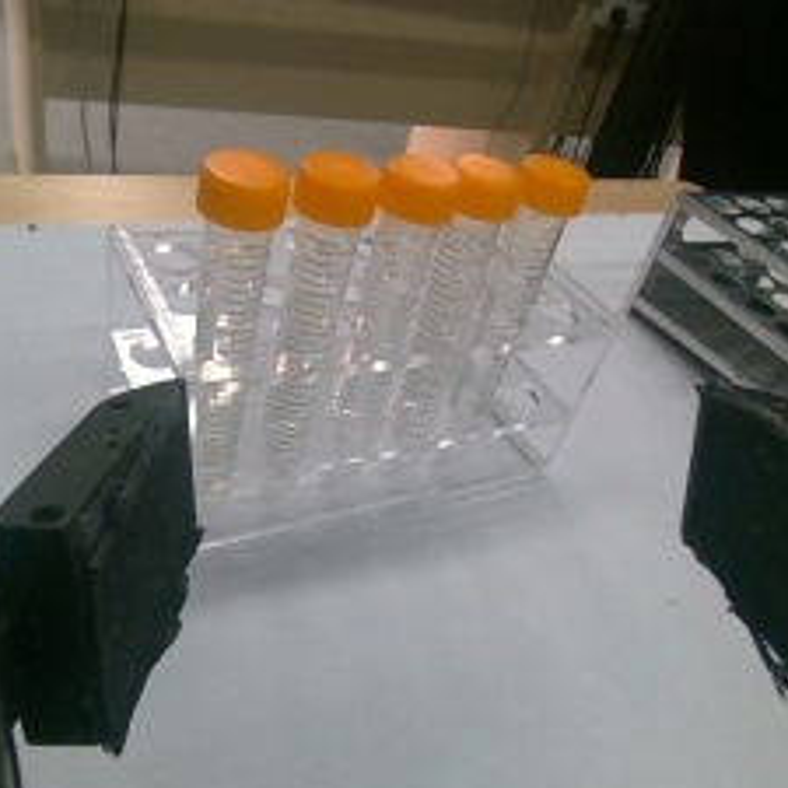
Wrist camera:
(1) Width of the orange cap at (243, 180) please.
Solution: 2 centimeters or so.
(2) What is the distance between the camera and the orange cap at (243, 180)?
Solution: It's 17 centimeters away.
